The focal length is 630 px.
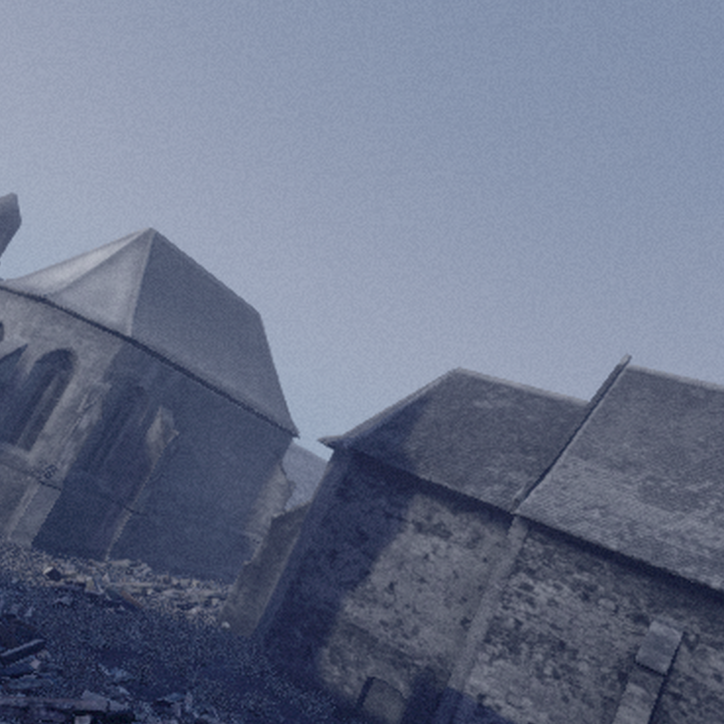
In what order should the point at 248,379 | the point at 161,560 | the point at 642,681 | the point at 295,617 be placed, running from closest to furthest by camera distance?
the point at 642,681 → the point at 295,617 → the point at 161,560 → the point at 248,379

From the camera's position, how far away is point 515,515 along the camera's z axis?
15.7m

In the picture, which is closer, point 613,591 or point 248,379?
point 613,591

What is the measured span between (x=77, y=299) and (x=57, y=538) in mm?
8224

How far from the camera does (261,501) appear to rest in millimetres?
29833

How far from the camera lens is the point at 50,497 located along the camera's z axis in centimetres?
2111

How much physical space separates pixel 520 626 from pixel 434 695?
3.19m

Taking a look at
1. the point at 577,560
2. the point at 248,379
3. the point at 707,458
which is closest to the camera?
the point at 577,560

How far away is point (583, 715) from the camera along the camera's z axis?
1305 centimetres

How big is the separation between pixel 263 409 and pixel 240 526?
559cm

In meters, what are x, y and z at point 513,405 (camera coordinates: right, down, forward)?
(5.28, 1.58, 20.94)

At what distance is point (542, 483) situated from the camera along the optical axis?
16483 mm

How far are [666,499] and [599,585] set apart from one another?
3.04 metres

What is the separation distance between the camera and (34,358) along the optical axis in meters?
22.6

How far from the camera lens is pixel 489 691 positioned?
14325 mm

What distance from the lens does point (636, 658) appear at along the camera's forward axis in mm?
12186

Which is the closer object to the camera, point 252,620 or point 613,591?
point 613,591

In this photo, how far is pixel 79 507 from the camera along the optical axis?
75.7 feet

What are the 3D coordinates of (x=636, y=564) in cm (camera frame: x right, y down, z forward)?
(663, 490, 1390)

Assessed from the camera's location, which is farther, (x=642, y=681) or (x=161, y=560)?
(x=161, y=560)

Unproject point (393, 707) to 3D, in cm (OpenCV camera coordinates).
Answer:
(92, 955, 1644)

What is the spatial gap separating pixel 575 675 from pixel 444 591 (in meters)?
4.29

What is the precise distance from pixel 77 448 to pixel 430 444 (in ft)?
37.5
